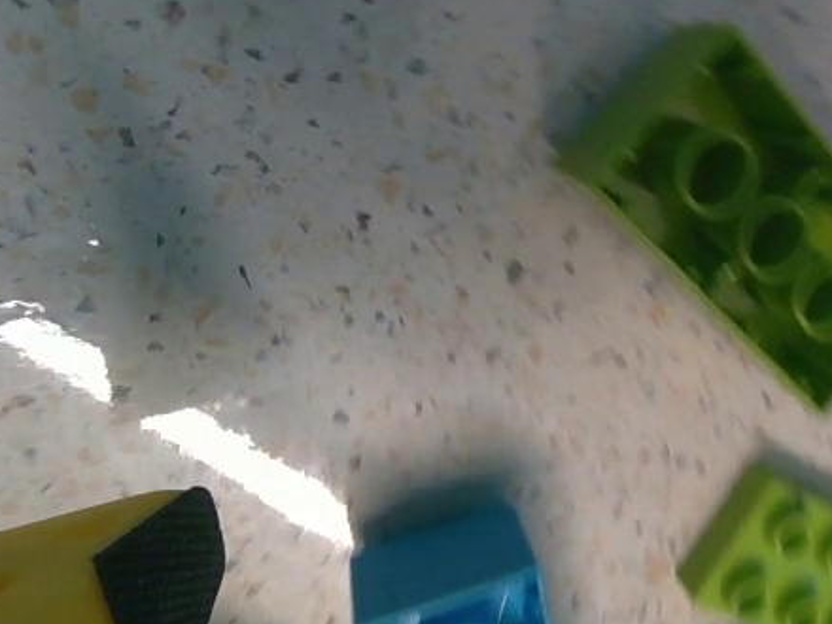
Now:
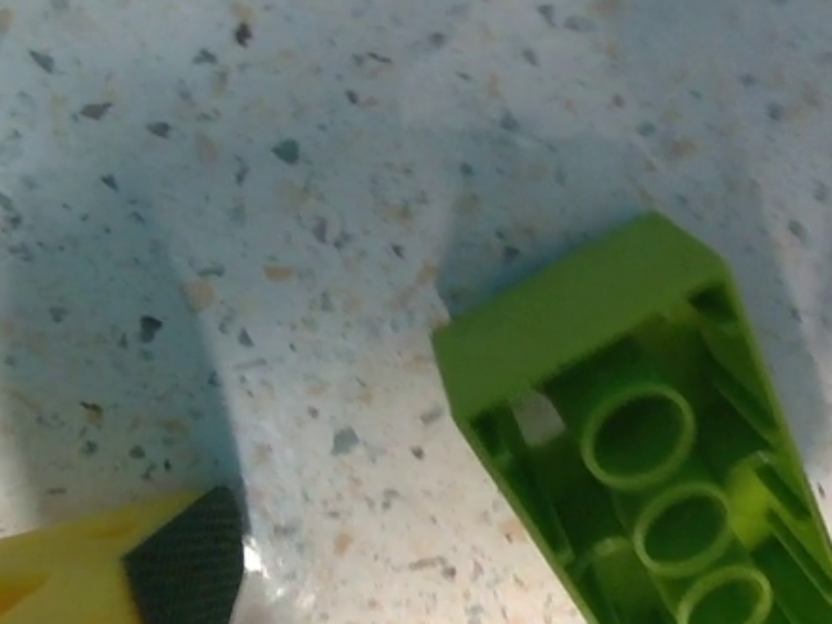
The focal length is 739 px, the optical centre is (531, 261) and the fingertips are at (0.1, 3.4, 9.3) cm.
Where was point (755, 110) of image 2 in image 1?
out of view
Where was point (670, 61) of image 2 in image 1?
out of view
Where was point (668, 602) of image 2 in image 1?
[786, 306]
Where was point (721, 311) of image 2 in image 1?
[741, 62]
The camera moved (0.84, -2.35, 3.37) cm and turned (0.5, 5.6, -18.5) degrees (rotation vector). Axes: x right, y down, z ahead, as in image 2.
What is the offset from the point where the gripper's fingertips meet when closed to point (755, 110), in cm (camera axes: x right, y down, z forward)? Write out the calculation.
Match in image 1: out of view, so can't triangulate
Depth ~ 9.4 cm
Right of the camera = (x - centre x) * depth / focal length = (755 - 531) * 9.4 / 739 = 2.8 cm
Down from the camera = (y - centre y) * depth / focal length = (110 - 261) * 9.4 / 739 = -1.9 cm
From the fingertips = (right, down, depth) - fingertips = (2.8, -1.9, 9.4) - (0.1, 3.4, 9.3) = (2.7, -5.3, 0.1) cm
If I closed now, would that point be between the fingertips? no
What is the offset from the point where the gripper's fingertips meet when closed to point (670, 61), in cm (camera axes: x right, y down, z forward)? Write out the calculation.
Match in image 1: out of view, so can't triangulate
Depth ~ 8.9 cm
Right of the camera = (x - centre x) * depth / focal length = (670 - 531) * 8.9 / 739 = 1.7 cm
Down from the camera = (y - centre y) * depth / focal length = (61 - 261) * 8.9 / 739 = -2.4 cm
From the fingertips = (right, down, depth) - fingertips = (1.7, -2.4, 8.9) - (0.1, 3.4, 9.3) = (1.6, -5.8, -0.4) cm
If I closed now, would that point be between the fingertips? no
